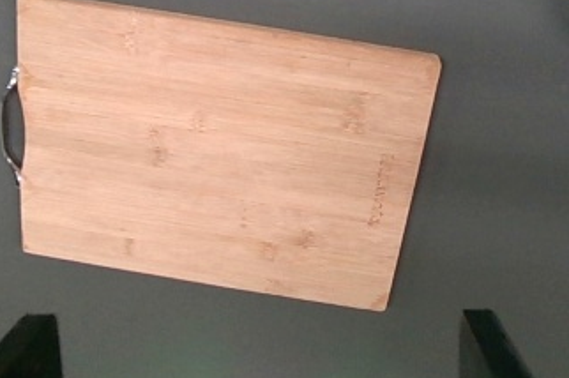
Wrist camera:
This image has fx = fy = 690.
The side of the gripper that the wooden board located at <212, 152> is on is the left.
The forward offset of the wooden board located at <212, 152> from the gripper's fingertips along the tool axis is 39.5 centimeters.
